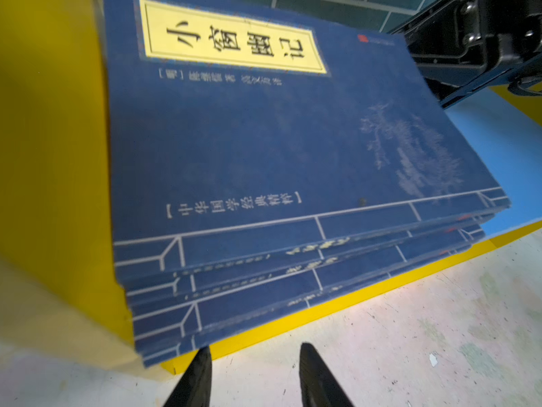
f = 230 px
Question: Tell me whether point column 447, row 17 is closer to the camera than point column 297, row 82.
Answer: No

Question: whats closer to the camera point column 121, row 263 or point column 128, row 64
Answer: It looks like point column 121, row 263 is nearer.

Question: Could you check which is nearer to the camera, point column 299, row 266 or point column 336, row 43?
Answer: That would be point column 299, row 266.

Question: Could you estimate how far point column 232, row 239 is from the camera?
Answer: Roughly 2.8 in from the viewpoint.

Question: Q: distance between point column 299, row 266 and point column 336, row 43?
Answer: roughly 5.2 in

